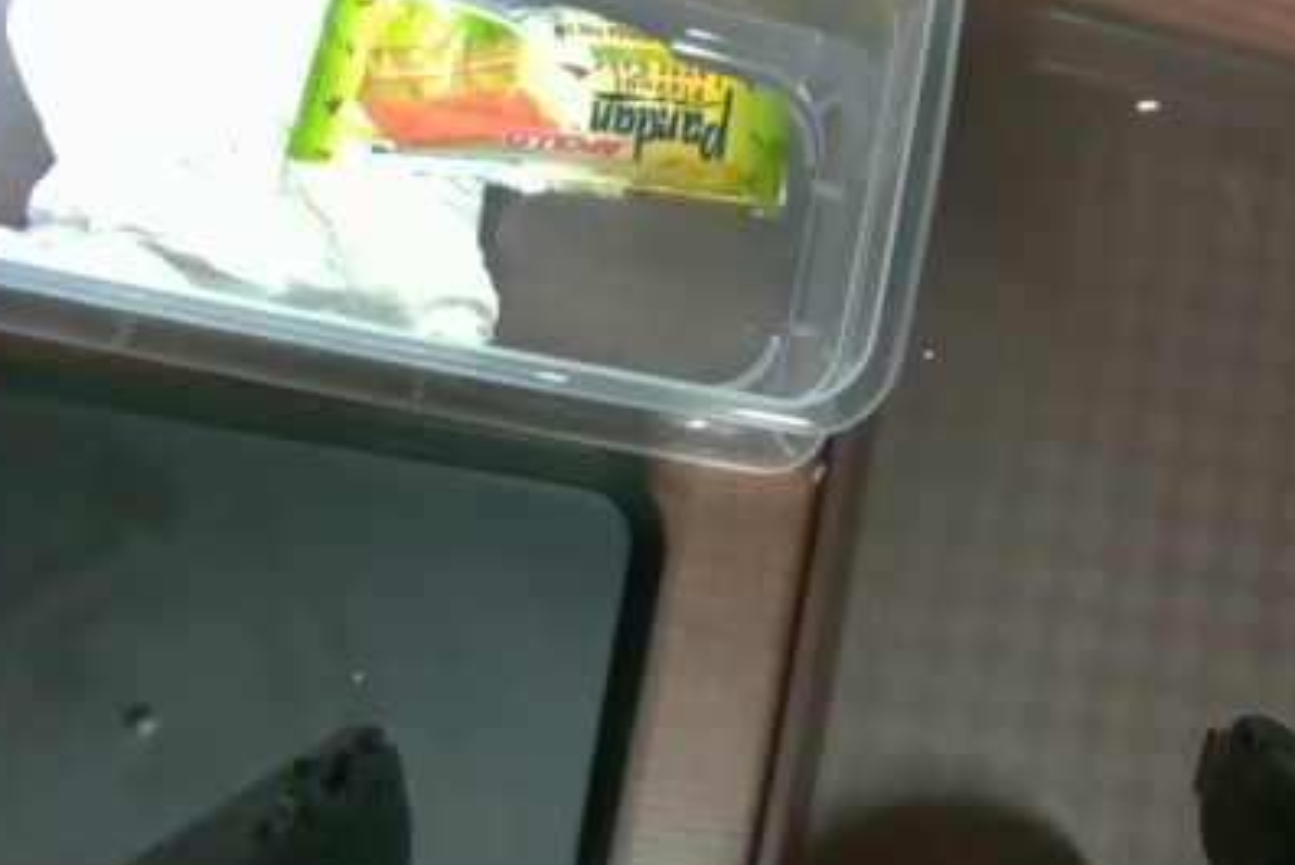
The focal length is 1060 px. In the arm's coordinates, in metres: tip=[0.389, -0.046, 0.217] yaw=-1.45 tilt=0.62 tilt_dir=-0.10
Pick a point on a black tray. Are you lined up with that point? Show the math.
Black tray: at (112, 579)
Where the gripper would land if lowered vertically: (672, 628)
Offset right in the image ≈ -0.158 m
Offset up in the image ≈ 0.013 m
Image right, in the arm's axes = (cos(yaw), sin(yaw)) = (cos(-1.45), sin(-1.45)) = (0.121, -0.993)
Image up, in the arm's axes = (-sin(yaw), cos(yaw)) = (0.993, 0.121)
Move = offset right · image right + offset up · image up = -0.158 · (0.121, -0.993) + 0.013 · (0.993, 0.121) = (-0.006, 0.158) m
New position = tip + move = (0.389, -0.046) + (-0.006, 0.158) = (0.383, 0.112) m
Distance to move = √((-0.006)² + 0.158²) = 0.158 m
Lined up (within 0.02 m)? 0.158 ≥ 0.02, so no
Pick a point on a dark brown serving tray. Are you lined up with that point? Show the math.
Dark brown serving tray: at (1192, 487)
Where the gripper would land if lowered vertically: (672, 628)
Offset right in the image ≈ 0.166 m
Offset up in the image ≈ 0.045 m
Image right, in the arm's axes = (cos(yaw), sin(yaw)) = (cos(-1.45), sin(-1.45)) = (0.121, -0.993)
Image up, in the arm's axes = (-sin(yaw), cos(yaw)) = (0.993, 0.121)
Move = offset right · image right + offset up · image up = 0.166 · (0.121, -0.993) + 0.045 · (0.993, 0.121) = (0.065, -0.159) m
New position = tip + move = (0.389, -0.046) + (0.065, -0.159) = (0.454, -0.205) m
Distance to move = √(0.065² + (-0.159)²) = 0.172 m
Lined up (within 0.02 m)? 0.172 ≥ 0.02, so no
